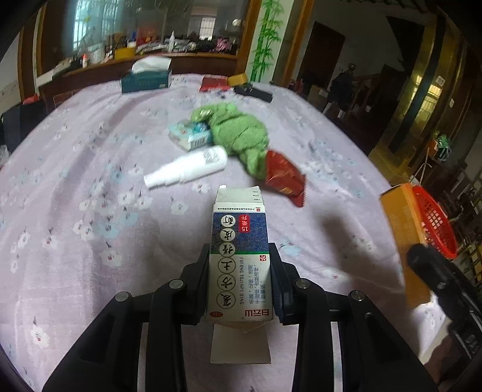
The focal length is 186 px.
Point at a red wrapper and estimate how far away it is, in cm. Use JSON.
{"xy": [283, 178], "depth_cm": 18.7}
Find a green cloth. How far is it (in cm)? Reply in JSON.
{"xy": [241, 136], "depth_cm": 21.4}
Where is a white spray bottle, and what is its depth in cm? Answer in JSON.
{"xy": [188, 170], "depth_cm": 19.6}
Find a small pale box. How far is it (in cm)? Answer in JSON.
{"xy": [189, 136], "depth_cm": 24.1}
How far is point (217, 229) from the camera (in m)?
0.11
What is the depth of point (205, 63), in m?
0.67
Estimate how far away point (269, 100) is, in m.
0.46
